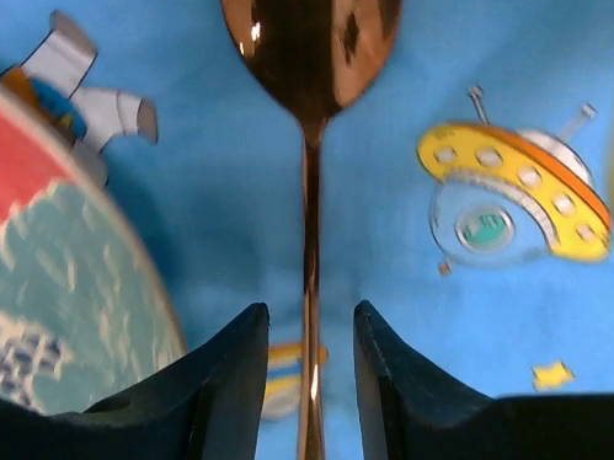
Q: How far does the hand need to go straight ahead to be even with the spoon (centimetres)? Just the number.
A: 2.8
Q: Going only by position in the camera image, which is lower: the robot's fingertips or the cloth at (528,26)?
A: the robot's fingertips
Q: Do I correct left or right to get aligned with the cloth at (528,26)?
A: right
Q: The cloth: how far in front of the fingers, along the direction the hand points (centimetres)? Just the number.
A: 3.1
